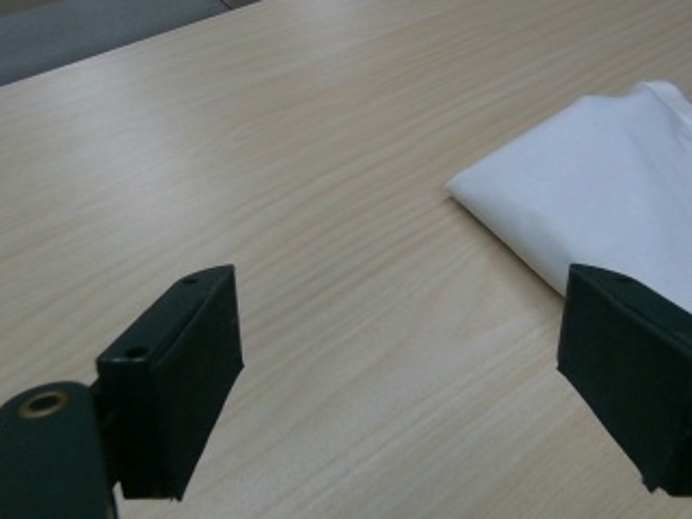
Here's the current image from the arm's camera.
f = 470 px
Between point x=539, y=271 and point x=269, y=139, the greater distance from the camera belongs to point x=269, y=139.
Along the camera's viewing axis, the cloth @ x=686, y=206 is 20.5 centimetres out.
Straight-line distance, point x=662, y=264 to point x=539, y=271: 4.9 centimetres.
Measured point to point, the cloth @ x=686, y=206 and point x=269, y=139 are 23.0 centimetres apart.
